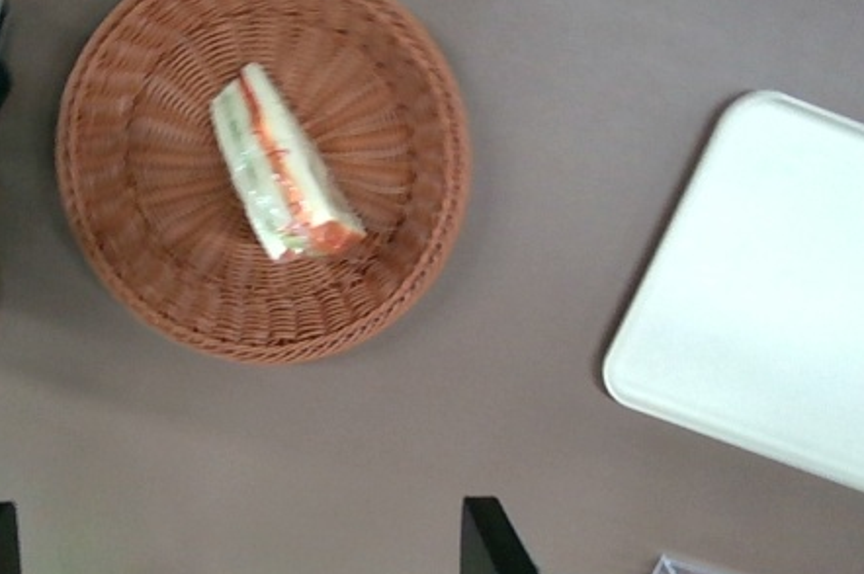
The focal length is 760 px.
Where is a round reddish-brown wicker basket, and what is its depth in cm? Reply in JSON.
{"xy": [147, 246], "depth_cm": 59.1}
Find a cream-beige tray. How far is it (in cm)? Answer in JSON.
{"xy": [806, 307], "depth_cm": 59.7}
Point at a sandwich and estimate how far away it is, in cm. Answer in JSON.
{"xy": [280, 166], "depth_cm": 49.1}
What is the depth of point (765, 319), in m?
0.602
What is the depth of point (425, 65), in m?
0.508
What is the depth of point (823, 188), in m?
0.573
